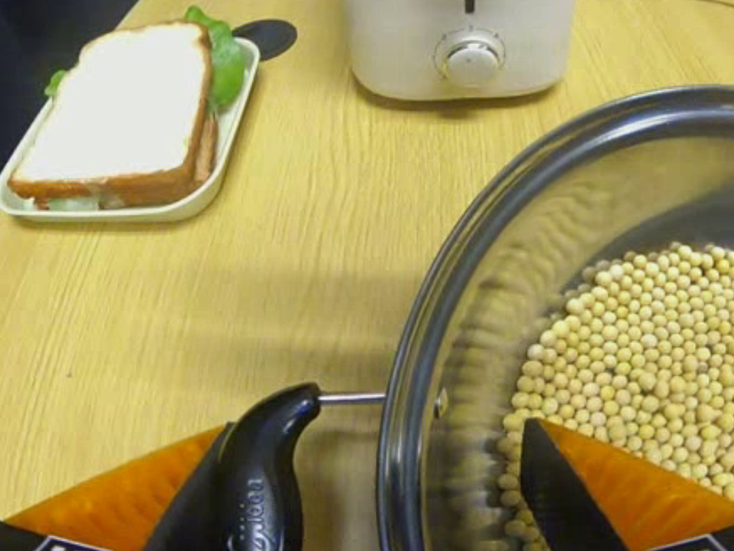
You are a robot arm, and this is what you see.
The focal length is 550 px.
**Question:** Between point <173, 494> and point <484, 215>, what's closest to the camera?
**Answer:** Point <173, 494>.

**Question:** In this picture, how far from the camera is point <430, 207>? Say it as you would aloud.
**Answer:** Twenty-two centimetres.

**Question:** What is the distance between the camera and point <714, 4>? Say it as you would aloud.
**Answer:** Thirty-one centimetres.

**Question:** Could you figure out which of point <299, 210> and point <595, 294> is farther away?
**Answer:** Point <299, 210>.

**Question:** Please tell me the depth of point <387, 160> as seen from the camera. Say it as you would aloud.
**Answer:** Twenty-four centimetres.

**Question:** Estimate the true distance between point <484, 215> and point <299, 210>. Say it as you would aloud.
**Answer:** Ten centimetres.

